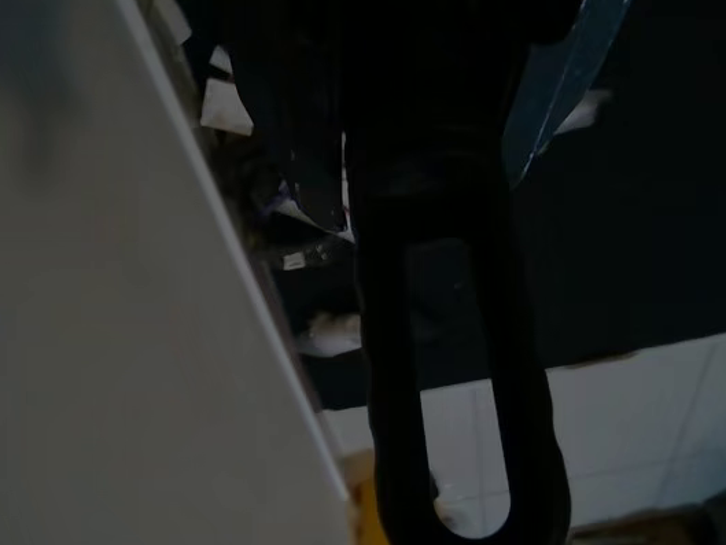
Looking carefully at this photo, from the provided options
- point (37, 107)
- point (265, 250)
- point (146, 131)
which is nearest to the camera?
point (37, 107)

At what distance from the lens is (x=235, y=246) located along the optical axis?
76.6 centimetres

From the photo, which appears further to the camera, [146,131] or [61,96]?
[146,131]

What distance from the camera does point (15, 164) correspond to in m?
0.328

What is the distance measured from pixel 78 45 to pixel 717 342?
124.4 cm

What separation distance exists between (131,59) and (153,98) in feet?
0.152

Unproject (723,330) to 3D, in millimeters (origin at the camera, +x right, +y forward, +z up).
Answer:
(728, 1109, -117)

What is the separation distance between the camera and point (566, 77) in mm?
70

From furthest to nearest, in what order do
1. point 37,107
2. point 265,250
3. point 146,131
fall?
point 265,250 → point 146,131 → point 37,107

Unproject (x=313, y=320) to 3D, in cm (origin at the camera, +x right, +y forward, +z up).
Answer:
(-8.6, 95.1, -8.4)

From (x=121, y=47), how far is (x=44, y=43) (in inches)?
6.13

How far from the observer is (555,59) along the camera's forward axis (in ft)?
0.217

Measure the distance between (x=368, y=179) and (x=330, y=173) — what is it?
1.1 centimetres

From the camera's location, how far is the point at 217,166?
2.331 ft

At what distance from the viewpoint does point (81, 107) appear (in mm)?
427

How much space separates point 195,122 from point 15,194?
1.275 feet

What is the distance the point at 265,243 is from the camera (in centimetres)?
81.1

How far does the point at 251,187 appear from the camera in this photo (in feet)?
2.374

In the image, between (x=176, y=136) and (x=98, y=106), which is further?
(x=176, y=136)

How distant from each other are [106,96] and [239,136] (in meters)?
0.245

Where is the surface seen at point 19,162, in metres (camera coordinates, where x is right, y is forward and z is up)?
(-0.213, 0.332, 0.068)

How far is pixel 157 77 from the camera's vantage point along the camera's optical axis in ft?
2.003

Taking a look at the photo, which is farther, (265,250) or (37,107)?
(265,250)
